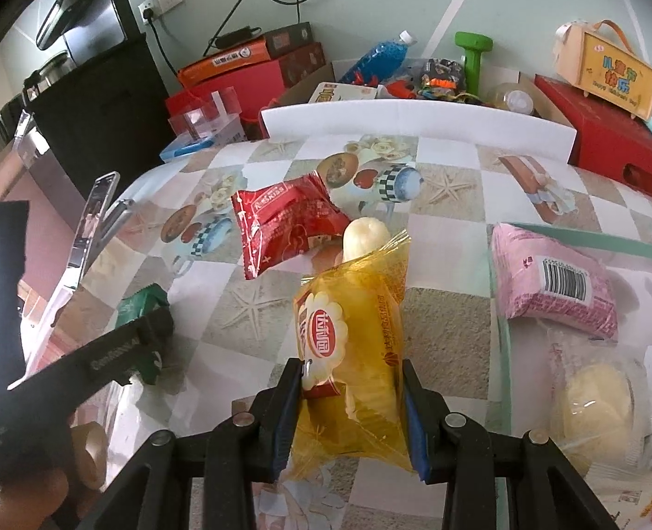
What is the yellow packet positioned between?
The black gripper's jaws
Camera distance of the yellow cake packet @ (355, 358)? Reply in plain English.
Depth: 10 centimetres.
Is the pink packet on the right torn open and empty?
No, the pink packet looks full and closed.
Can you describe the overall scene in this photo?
A black gripper reaches over a table covered with a checked, starfish-patterned cloth, holding a shiny packet. Other wrapped items lie around it, and boxes, a bottle and other odds and ends are gathered along the back by a pale wall.
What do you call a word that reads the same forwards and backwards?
A palindrome
From this vantage point, how far off is the patterned worktop @ (434, 317)? Reply in plain English.
16 centimetres from the camera.
